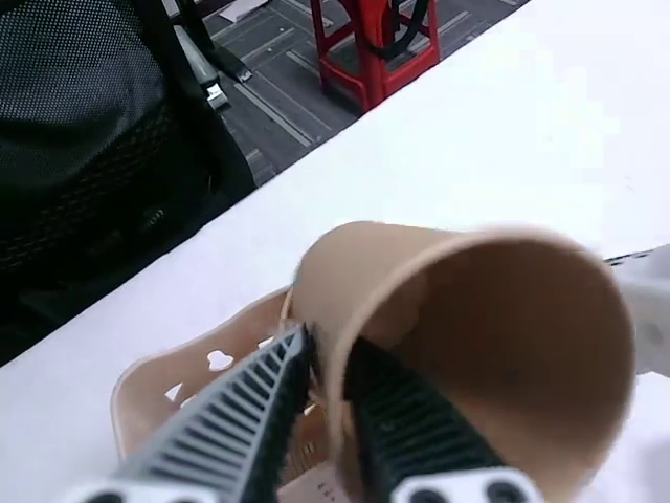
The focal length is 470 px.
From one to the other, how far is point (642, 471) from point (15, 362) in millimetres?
477

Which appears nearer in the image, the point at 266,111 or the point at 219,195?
the point at 219,195

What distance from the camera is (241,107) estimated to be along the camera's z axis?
5.381ft

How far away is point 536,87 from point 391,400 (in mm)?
447

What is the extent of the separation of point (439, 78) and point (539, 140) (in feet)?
0.428

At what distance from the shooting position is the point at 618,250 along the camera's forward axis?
0.359m

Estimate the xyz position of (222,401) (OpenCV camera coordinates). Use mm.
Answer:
(-24, 32, 100)

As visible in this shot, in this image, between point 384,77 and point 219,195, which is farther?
point 384,77

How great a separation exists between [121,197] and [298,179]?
1.273ft

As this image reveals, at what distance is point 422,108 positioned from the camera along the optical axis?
0.478 m

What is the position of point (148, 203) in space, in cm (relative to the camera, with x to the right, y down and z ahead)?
(-30.1, -7.8, 75.9)

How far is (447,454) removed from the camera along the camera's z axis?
0.086 meters

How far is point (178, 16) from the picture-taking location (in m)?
1.805

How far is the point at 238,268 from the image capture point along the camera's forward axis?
416 mm

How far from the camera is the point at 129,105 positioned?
0.638 m

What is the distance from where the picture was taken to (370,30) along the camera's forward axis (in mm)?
1337

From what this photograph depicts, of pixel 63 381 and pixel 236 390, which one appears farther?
pixel 63 381

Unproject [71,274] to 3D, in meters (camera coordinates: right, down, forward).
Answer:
(-0.423, 0.035, 0.759)

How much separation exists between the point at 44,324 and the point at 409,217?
704 millimetres

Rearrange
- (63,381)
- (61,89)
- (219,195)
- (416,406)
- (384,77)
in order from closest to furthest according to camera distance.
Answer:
(416,406)
(63,381)
(61,89)
(219,195)
(384,77)

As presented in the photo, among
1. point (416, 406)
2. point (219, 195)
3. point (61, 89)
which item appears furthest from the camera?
point (219, 195)

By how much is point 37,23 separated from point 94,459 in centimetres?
45.0

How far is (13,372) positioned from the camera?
40.1cm
